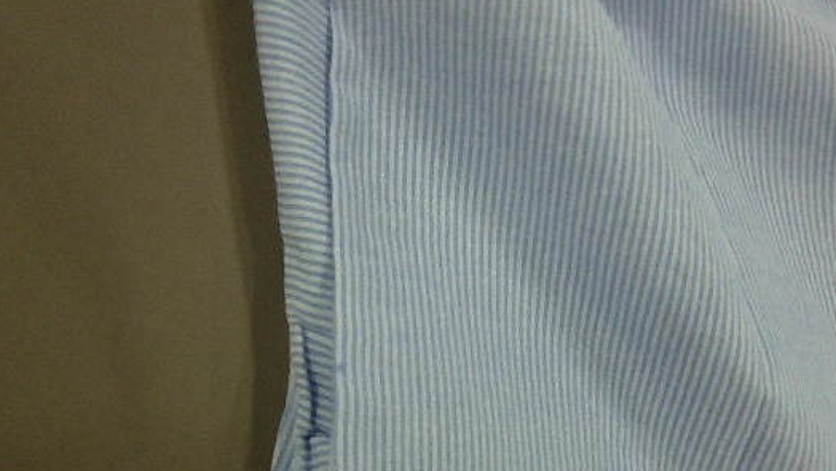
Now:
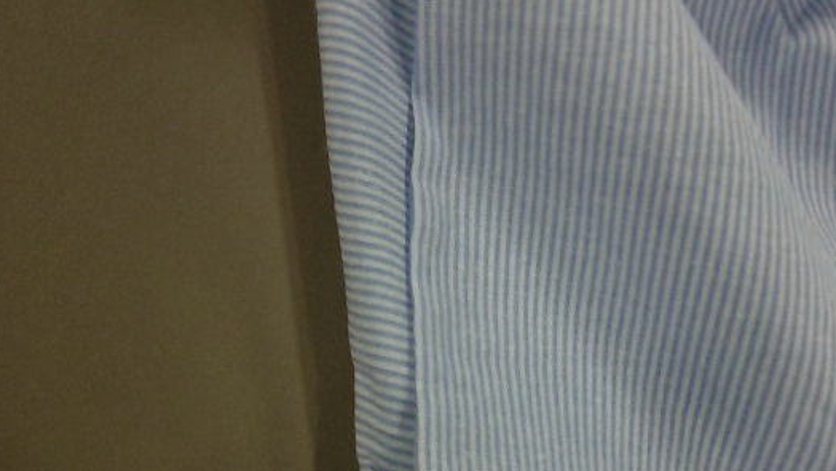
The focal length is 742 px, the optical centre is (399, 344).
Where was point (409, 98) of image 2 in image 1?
[327, 11]
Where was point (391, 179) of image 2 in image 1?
[312, 79]
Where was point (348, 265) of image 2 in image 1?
[276, 153]
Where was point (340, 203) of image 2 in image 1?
[268, 100]
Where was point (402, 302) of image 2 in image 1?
[322, 183]
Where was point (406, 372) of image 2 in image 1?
[325, 241]
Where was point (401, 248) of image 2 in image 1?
[321, 138]
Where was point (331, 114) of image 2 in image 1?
[259, 24]
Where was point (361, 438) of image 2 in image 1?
[290, 302]
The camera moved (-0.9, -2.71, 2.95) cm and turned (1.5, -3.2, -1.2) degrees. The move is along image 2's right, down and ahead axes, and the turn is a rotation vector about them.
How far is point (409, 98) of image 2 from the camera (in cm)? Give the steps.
Same point in image 1: (327, 11)
Lens distortion: small
Without the rotation = (327, 11) rotated by (-1.5, 3.2, 1.2) degrees = (376, 34)
Parallax in y = 34 - 98 = -64 px
Pixels from centre = 34 - 344 = -310 px
Depth = (focal length × move down - pixels from centre × move ahead) / parallax = (742 × (-2.71) - (-310) × 2.95) / (-64) = (-2010.82 - (-914.5)) / (-64) = -1096.32 / (-64) = 17.1 cm
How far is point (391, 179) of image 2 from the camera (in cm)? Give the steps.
Same point in image 1: (312, 79)
Lens distortion: small
Without the rotation = (312, 79) rotated by (-1.5, 3.2, 1.2) degrees = (360, 101)
Parallax in y = 101 - 179 = -78 px
Pixels from centre = 101 - 344 = -243 px
Depth = (focal length × move down - pixels from centre × move ahead) / parallax = (742 × (-2.71) - (-243) × 2.95) / (-78) = (-2010.82 - (-716.85)) / (-78) = -1293.97 / (-78) = 16.6 cm
